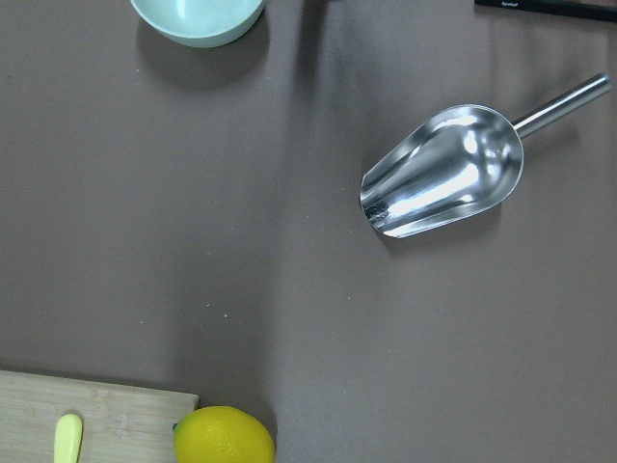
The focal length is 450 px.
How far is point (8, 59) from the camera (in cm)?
45.0
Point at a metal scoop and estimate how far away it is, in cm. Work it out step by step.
Position in the image: (457, 166)
Opposite edges: (467, 105), (510, 192)
Span in the image = sqrt((510 - 467)**2 + (192 - 105)**2) = 97 px
True span ~ 8.7 cm
Distance from the camera = focal length * true span / span in the image = 450 * 8.7 / 97 = 40.4 cm
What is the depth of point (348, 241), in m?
0.427
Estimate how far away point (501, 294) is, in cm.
42.0
